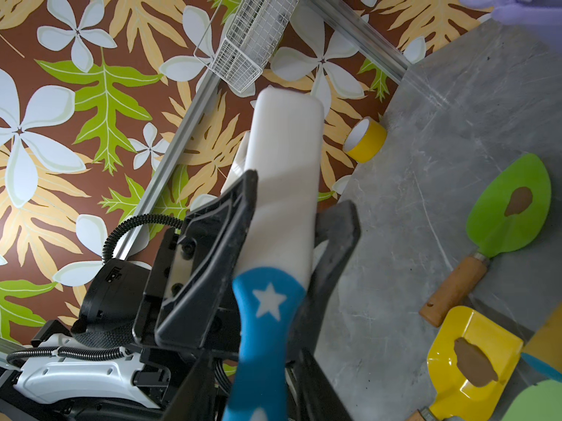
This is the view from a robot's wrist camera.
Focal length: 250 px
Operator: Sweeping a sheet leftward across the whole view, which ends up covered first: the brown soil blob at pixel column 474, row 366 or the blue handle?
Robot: the brown soil blob
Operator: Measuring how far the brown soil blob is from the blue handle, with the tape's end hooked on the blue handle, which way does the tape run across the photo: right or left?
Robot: right
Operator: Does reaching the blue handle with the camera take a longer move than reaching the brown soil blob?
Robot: no
